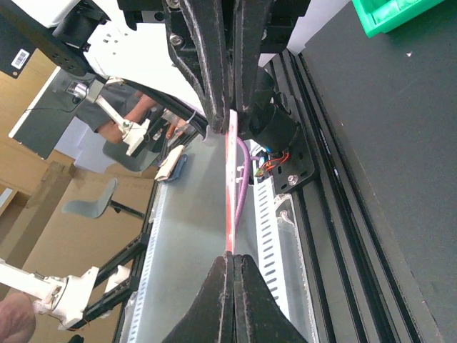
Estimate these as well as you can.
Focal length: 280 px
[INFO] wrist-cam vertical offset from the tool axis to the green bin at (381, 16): 9.8 centimetres up
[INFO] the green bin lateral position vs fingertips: 19.7 centimetres right
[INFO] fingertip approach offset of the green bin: 35.0 centimetres
